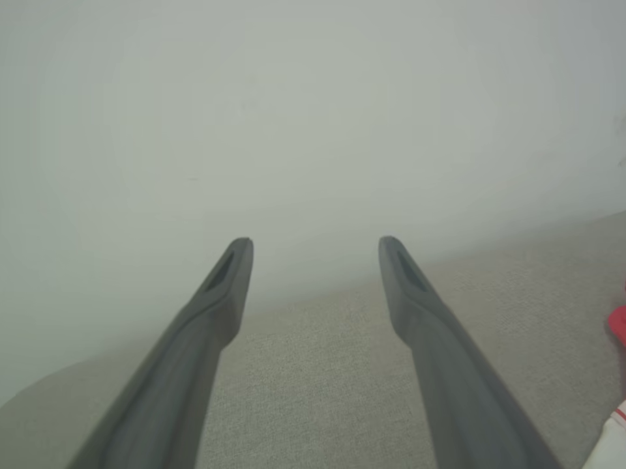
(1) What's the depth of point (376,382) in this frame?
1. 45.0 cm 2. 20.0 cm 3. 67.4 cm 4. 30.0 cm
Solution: 4
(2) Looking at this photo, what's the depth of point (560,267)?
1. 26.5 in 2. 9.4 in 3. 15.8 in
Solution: 3
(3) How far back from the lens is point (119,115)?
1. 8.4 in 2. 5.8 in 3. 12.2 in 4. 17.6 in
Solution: 4
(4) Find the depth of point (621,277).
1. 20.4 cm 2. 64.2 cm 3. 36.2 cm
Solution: 3
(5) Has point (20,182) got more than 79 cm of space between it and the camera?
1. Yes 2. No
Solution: 2
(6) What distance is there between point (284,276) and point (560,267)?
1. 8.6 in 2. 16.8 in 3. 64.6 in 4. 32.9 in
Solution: 2
